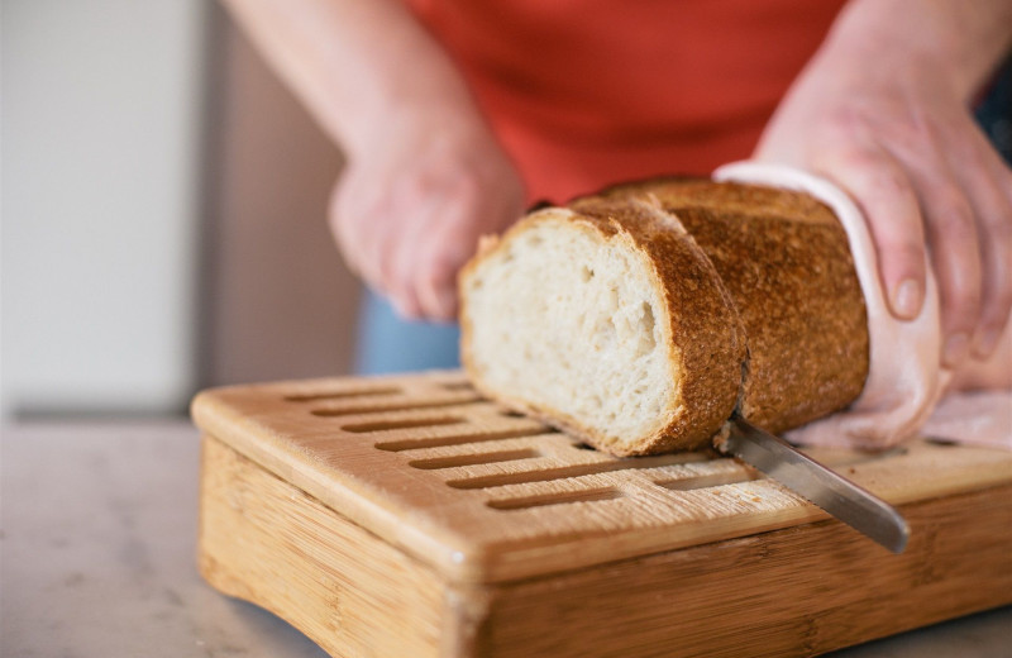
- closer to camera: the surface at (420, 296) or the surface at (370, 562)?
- the surface at (370, 562)
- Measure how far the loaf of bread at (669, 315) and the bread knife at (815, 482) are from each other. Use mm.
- 86 mm
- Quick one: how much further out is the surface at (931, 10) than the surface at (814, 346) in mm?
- 125 mm
